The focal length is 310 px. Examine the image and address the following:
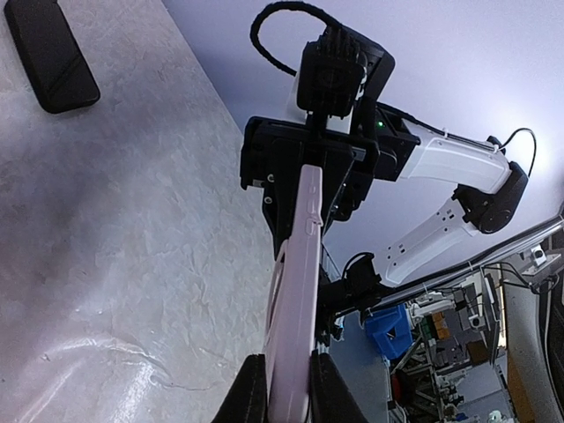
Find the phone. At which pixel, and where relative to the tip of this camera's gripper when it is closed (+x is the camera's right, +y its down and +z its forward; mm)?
(50, 55), offset (-225, -202, 120)

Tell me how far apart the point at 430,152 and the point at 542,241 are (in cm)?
73.2

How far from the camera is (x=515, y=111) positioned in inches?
22.62

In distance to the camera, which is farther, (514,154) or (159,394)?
(514,154)

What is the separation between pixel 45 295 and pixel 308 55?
0.741 feet

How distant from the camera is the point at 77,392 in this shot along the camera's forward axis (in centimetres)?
15.2

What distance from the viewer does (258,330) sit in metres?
0.385

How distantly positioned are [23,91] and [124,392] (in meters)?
0.263

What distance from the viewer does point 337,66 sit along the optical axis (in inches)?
6.16

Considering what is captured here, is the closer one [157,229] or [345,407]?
[345,407]

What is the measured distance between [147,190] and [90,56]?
17.9 centimetres

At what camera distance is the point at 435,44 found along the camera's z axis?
55.1 cm

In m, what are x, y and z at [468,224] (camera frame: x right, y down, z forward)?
(0.302, 0.020, 0.447)

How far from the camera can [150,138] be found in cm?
34.3

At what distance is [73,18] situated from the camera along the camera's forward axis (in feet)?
0.874

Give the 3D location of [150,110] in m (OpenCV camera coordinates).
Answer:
(-0.171, -0.131, 0.363)

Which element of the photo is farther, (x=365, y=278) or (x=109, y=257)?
(x=365, y=278)

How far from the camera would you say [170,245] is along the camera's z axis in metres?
0.307
